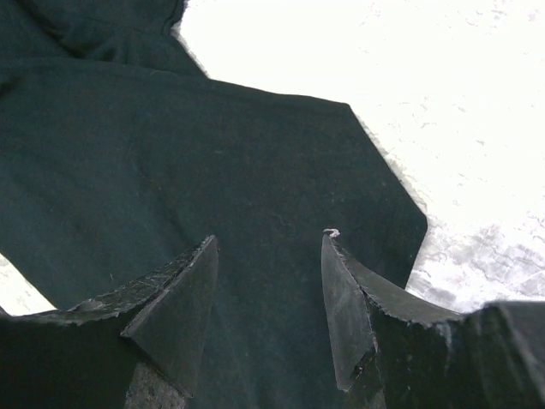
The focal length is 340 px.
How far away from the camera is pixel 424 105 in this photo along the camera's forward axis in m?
0.207

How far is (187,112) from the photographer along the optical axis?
0.856 ft

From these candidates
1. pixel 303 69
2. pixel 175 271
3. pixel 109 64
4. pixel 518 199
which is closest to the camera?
pixel 175 271

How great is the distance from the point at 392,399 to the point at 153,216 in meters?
0.257

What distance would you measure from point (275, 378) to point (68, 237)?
23.0 cm

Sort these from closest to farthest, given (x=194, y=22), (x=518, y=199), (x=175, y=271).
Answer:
(x=175, y=271), (x=518, y=199), (x=194, y=22)

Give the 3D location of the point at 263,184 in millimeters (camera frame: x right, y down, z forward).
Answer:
(-7, -15, 250)

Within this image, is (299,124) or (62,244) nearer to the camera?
(299,124)

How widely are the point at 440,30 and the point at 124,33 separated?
0.758 feet

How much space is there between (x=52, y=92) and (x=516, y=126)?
0.358 metres

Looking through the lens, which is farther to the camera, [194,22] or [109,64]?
[109,64]

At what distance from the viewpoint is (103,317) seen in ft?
0.211

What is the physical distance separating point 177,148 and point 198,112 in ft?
0.110

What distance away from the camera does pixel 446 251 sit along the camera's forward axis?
21.5cm

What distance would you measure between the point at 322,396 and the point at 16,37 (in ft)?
1.322

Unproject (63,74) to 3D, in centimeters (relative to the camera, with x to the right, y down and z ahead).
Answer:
(-18.1, -11.3, 29.3)

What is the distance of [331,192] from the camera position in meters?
0.234

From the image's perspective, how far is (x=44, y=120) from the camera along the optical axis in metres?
0.307

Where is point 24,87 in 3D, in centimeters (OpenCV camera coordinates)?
(-22.6, -10.7, 30.9)

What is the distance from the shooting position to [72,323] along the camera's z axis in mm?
49

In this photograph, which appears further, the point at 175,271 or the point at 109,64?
the point at 109,64

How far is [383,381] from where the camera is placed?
0.206 feet

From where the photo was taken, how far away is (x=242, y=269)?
266 millimetres
